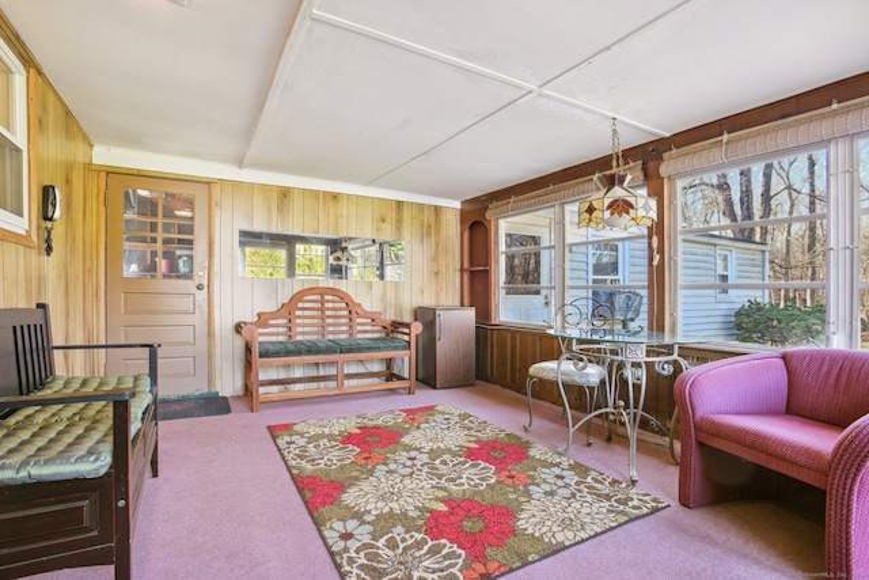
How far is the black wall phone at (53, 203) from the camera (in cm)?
241.8
